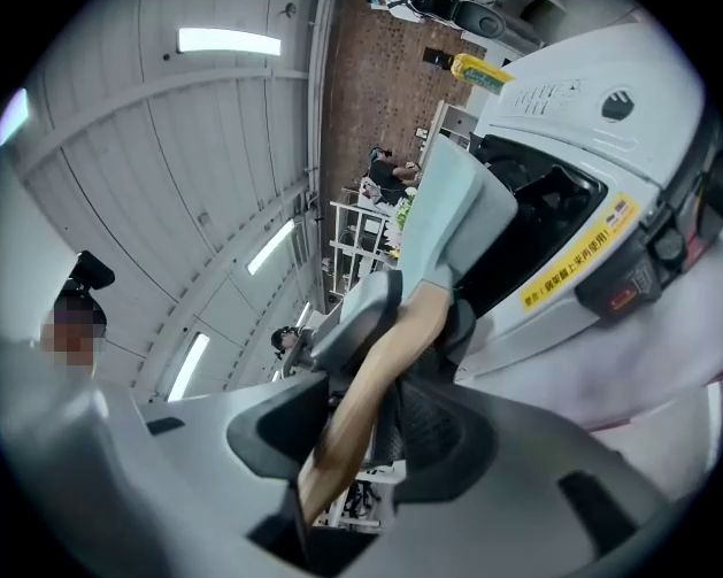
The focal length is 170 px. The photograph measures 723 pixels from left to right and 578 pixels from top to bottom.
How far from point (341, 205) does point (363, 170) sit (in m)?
0.832

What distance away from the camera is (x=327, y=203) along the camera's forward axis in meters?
3.615

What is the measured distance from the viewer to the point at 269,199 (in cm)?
252.4

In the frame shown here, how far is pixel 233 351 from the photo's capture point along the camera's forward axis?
2668 millimetres

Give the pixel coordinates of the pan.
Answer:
(450, 214)

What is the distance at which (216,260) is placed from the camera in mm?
1835

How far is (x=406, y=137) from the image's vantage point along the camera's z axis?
7.236 feet

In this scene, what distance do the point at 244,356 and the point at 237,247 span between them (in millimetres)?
2183

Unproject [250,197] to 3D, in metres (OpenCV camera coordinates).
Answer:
(-1.610, -1.329, 2.092)

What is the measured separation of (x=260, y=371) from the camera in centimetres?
365.2

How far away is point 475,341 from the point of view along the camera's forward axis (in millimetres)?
124

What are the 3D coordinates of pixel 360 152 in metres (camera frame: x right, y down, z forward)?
(-0.025, -2.412, 2.602)

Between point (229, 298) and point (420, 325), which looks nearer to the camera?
point (420, 325)

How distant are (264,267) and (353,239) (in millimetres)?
1893

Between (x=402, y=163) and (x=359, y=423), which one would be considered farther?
(x=402, y=163)

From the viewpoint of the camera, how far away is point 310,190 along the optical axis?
10.211 ft

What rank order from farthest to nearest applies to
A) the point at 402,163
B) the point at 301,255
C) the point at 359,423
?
the point at 301,255 > the point at 402,163 > the point at 359,423

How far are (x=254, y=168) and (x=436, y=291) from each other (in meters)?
2.923
